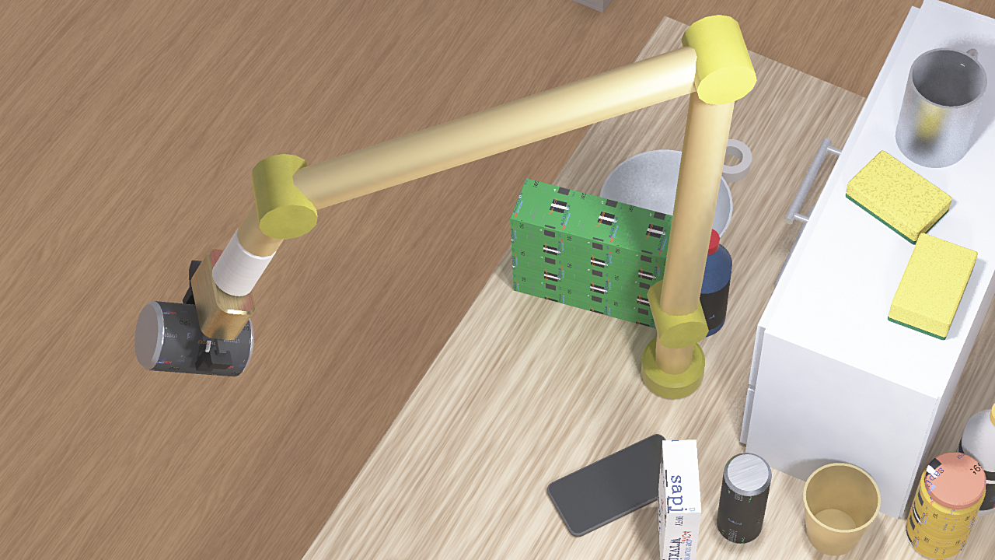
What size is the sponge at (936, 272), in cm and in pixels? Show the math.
Real size ≈ 10.5 cm
Edge pixels: (914, 330), (949, 242)
Size in the image = √((949 − 914)² + (330 − 242)²) = 95 px
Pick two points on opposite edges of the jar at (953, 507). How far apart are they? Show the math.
Real size ≈ 6.9 cm
Edge pixels: (915, 495), (976, 515)
Size in the image = √((976 − 915)² + (515 − 495)²) = 64 px
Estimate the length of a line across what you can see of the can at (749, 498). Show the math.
Real size ≈ 5.1 cm
Edge pixels: (721, 493), (766, 502)
Size in the image = √((766 − 721)² + (502 − 493)²) = 46 px
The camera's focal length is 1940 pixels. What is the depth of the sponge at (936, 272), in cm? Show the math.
Depth = focal length × real size / size in the image = 1940 × 10.5 / 95 = 214.4 cm
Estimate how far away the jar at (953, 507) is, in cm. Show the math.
Depth = focal length × real size / size in the image = 1940 × 6.9 / 64 = 209.2 cm
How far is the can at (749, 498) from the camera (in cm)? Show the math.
Depth = focal length × real size / size in the image = 1940 × 5.1 / 46 = 215.1 cm
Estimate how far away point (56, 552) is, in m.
3.183
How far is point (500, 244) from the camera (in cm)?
347.6
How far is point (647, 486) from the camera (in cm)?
227.6
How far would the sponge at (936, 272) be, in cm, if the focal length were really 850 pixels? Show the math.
Depth = focal length × real size / size in the image = 850 × 10.5 / 95 = 93.9 cm
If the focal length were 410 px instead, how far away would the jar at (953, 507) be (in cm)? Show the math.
Depth = focal length × real size / size in the image = 410 × 6.9 / 64 = 44.2 cm
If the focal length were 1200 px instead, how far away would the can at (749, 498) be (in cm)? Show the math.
Depth = focal length × real size / size in the image = 1200 × 5.1 / 46 = 133.0 cm
